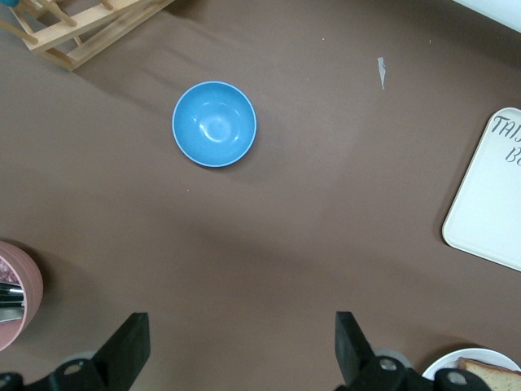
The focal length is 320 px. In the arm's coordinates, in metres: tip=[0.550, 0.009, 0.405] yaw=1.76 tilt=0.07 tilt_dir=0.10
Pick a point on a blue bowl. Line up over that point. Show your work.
Blue bowl: at (214, 121)
Going straight down, the gripper lands at: (259, 197)
Gap right in the image ≈ -0.072 m
Gap up in the image ≈ 0.133 m
Image right, in the arm's axes = (cos(yaw), sin(yaw)) = (cos(1.76), sin(1.76)) = (-0.188, 0.982)
Image up, in the arm's axes = (-sin(yaw), cos(yaw)) = (-0.982, -0.188)
Move = gap right · image right + gap up · image up = -0.072 · (-0.188, 0.982) + 0.133 · (-0.982, -0.188) = (-0.117, -0.096) m
Goal = tip + move = (0.550, 0.009) + (-0.117, -0.096) = (0.433, -0.087) m
Distance to move = √((-0.117)² + (-0.096)²) = 0.151 m
Lined up before the move (within 0.02 m)? 0.151 ≥ 0.02, so no
